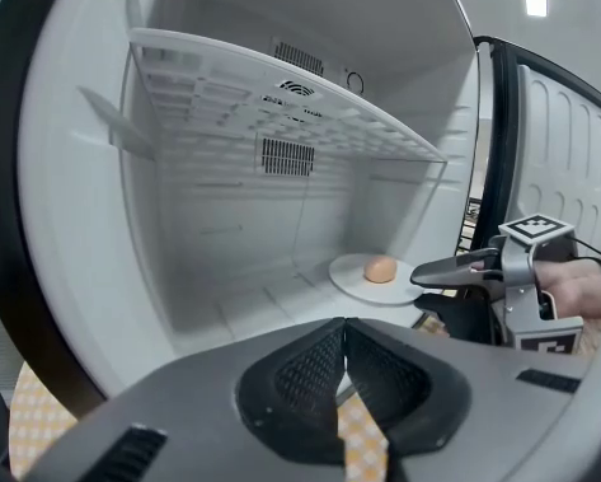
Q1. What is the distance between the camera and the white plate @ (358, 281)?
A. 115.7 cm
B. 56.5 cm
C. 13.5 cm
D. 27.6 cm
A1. D

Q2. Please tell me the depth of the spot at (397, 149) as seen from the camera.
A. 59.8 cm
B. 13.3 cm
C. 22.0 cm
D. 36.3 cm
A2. C

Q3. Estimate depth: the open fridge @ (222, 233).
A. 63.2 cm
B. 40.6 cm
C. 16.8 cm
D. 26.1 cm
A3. D

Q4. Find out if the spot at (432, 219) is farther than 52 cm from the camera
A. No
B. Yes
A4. A

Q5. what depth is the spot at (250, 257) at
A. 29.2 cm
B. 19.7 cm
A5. A

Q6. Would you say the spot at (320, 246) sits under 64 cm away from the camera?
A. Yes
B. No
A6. A

